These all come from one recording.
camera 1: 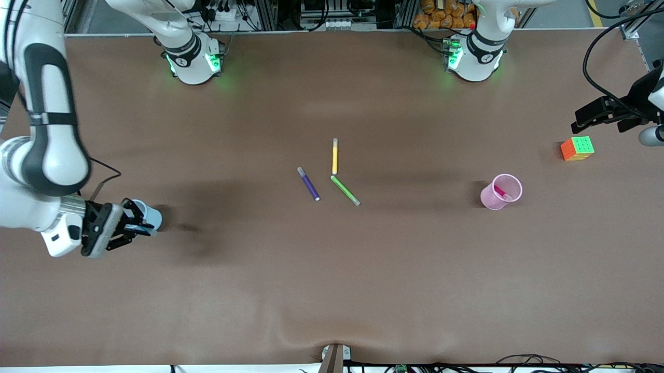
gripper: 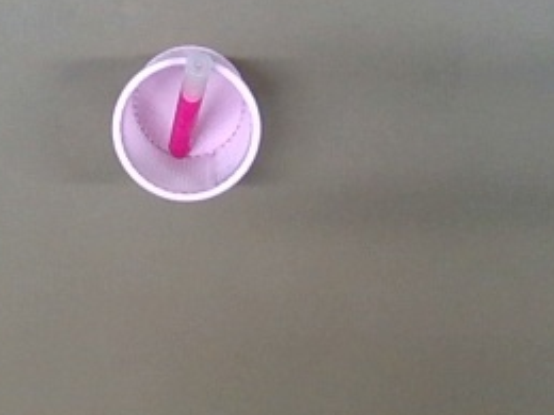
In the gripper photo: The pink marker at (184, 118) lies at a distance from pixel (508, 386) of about 35 centimetres.
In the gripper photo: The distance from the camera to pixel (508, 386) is 68 centimetres.
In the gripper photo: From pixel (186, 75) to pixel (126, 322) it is 23 centimetres.
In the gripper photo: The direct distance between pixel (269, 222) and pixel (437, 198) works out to 13 centimetres.
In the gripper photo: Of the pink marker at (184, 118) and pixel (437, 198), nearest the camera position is the pink marker at (184, 118).
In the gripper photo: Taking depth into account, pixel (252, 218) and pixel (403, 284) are 13 centimetres apart.
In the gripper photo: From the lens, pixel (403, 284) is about 65 centimetres away.
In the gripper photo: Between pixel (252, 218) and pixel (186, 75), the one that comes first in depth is pixel (186, 75).
